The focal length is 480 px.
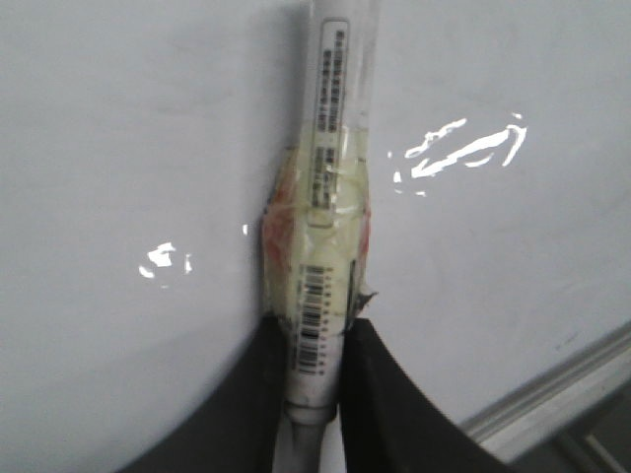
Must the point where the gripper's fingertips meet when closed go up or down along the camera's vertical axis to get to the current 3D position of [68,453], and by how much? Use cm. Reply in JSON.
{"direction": "down", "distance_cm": 2.2}

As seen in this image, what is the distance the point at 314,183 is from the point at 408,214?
2.08 inches

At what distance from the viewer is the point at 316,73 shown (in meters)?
0.098

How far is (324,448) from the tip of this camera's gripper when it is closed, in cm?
3.6

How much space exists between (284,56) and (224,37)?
16 millimetres

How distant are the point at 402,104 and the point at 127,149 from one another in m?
0.078

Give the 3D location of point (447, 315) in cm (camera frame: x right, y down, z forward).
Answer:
(4.1, 3.1, 15.4)

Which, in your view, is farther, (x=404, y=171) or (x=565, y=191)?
(x=565, y=191)

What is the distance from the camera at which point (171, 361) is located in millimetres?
121

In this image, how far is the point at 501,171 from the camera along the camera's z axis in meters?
0.159

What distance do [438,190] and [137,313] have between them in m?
0.092

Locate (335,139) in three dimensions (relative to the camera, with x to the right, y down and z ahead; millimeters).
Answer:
(4, -16, 100)

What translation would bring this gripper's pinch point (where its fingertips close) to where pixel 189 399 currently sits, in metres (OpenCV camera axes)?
(-0.031, 0.013, 0.007)

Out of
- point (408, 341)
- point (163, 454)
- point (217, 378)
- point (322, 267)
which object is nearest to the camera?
point (163, 454)

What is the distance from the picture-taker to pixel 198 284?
4.76 inches

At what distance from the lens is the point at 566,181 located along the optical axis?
16.9 cm

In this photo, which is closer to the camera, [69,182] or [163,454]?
[163,454]

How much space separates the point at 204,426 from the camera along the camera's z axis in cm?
7.1

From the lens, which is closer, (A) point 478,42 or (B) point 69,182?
(B) point 69,182

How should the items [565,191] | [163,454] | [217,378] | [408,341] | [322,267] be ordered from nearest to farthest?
1. [163,454]
2. [322,267]
3. [217,378]
4. [408,341]
5. [565,191]

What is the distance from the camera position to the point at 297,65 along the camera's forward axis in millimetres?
127

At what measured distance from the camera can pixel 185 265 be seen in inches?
4.72

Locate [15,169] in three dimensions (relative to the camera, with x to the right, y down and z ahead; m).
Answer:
(-0.066, -0.010, 0.108)

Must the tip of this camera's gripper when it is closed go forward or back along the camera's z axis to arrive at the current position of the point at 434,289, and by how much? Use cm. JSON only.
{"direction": "forward", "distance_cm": 3.5}

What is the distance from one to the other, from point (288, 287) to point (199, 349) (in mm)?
34

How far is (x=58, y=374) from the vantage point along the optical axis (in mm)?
113

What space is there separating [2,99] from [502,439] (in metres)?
0.169
